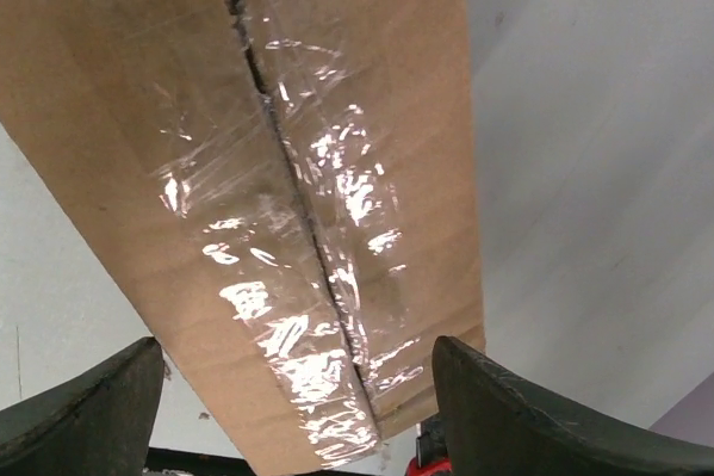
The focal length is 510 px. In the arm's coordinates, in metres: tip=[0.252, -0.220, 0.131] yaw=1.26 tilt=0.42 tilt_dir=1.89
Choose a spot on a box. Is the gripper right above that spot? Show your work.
Box: at (296, 301)
Going straight down, the gripper lands at: (289, 332)
Gap right in the picture ≈ 0.002 m
Gap up in the picture ≈ 0.011 m
Picture right, in the arm's axes = (cos(yaw), sin(yaw)) = (cos(1.26), sin(1.26)) = (0.306, 0.952)
Picture up, in the arm's axes = (-sin(yaw), cos(yaw)) = (-0.952, 0.306)
Move = gap right × picture right + gap up × picture up = 0.002 × (0.306, 0.952) + 0.011 × (-0.952, 0.306) = (-0.010, 0.005) m
New position = tip + move = (0.252, -0.220) + (-0.010, 0.005) = (0.242, -0.215) m
Distance to move = √((-0.010)² + 0.005²) = 0.011 m
Lined up (within 0.02 m)? 0.011 < 0.02, so yes
